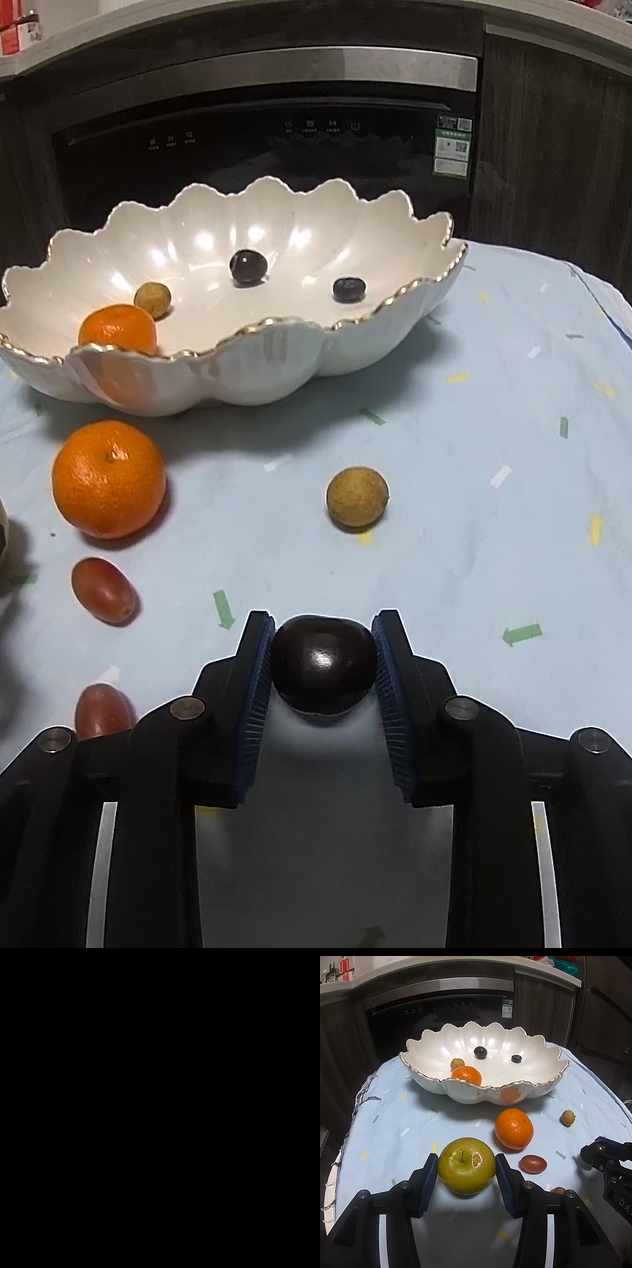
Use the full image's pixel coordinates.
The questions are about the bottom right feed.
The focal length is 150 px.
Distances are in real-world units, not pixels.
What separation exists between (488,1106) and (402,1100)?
13.5 cm

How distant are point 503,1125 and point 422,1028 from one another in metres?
0.530

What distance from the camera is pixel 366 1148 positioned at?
0.147 meters

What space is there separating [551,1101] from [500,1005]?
1.524 feet

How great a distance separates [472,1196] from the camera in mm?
123

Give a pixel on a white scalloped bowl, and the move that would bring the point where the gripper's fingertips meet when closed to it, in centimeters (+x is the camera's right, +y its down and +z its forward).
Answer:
(538, 1089), offset (8.3, -6.9, 3.4)

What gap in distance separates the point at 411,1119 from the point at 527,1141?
0.494 ft

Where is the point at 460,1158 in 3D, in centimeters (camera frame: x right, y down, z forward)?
(-1.1, 3.3, 10.1)

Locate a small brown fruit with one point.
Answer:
(457, 1063)

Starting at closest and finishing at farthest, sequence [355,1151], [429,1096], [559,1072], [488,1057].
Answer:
[355,1151]
[559,1072]
[429,1096]
[488,1057]

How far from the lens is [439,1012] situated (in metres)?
0.449

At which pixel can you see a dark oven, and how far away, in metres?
(439, 1011), 0.444 metres

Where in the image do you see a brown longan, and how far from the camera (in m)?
[567, 1118], 0.178 m

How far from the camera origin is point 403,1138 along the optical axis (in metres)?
0.165

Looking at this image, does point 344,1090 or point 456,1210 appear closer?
point 456,1210

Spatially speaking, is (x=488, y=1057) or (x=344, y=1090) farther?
(x=344, y=1090)

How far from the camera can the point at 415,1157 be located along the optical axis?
0.149m

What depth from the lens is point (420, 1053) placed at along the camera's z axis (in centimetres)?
24.5

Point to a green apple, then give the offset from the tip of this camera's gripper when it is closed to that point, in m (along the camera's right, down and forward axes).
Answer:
(467, 1165), offset (0.003, -0.005, -0.030)

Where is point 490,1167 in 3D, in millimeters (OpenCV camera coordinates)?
(11, 40, 102)

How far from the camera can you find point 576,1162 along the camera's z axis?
14.3cm

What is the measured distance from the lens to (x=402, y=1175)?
0.131 meters
